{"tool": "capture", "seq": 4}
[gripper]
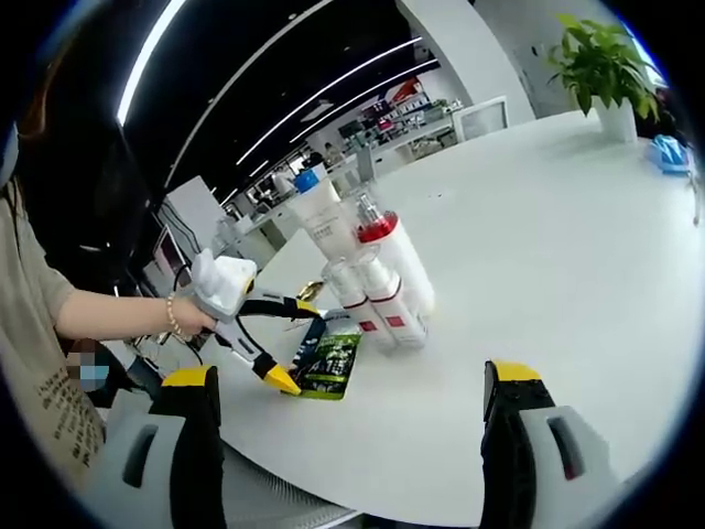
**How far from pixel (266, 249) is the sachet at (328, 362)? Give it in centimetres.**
about 382.6 cm

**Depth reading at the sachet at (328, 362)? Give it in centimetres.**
about 28.0 cm

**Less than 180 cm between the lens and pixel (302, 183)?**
no

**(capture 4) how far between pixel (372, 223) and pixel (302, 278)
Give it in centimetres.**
about 39.8 cm

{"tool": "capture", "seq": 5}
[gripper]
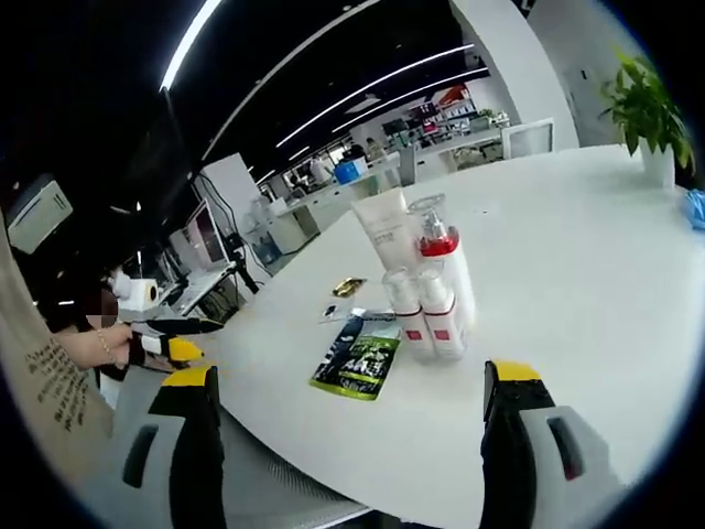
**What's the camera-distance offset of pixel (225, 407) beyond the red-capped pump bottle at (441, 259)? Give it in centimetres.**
about 10.0 cm

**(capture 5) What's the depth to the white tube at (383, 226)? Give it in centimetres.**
about 24.1 cm

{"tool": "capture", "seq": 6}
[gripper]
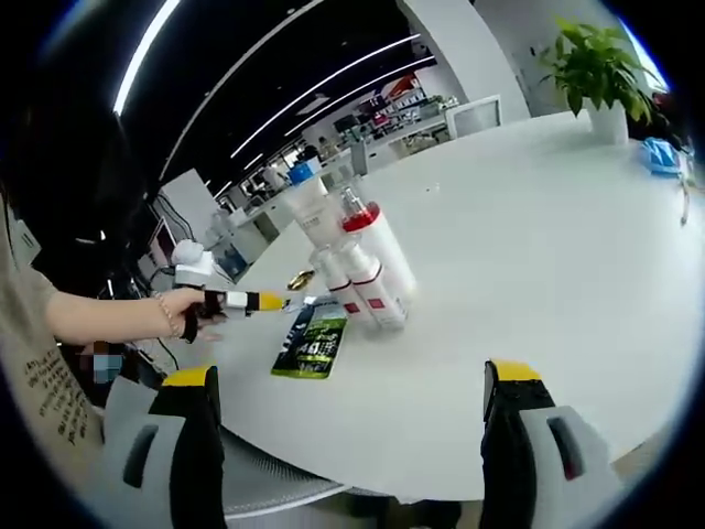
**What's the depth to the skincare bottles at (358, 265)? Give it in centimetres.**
about 21.6 cm

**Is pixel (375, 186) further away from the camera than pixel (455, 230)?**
yes

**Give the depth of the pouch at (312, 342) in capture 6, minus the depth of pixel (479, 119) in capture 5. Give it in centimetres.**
-275.5 cm

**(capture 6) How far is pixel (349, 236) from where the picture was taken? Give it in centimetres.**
about 22.9 cm

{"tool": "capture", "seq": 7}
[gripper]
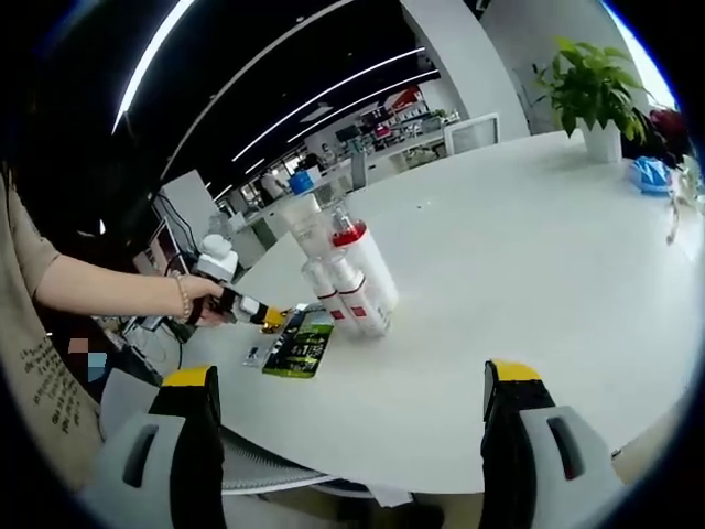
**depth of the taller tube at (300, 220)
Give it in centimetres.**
about 28.6 cm

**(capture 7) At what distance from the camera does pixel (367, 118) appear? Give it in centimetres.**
about 440.6 cm

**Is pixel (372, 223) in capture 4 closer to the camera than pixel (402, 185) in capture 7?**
yes

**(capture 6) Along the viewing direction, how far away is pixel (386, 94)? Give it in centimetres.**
about 424.6 cm

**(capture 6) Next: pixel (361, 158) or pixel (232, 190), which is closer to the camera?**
pixel (361, 158)

